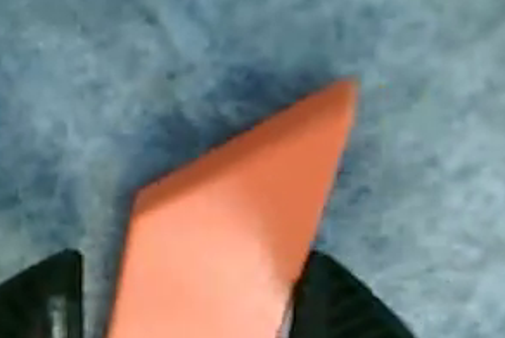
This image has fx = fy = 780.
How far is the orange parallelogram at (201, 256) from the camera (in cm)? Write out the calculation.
Real size ≈ 2.5 cm
Opposite edges: (128, 231), (291, 288)
Apparent size = √((291 - 128)² + (288 - 231)²) = 173 px
Depth = focal length × real size / apparent size = 780 × 2.5 / 173 = 11.3 cm
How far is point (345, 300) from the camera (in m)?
0.11
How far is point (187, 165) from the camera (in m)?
0.11
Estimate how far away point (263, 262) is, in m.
0.11
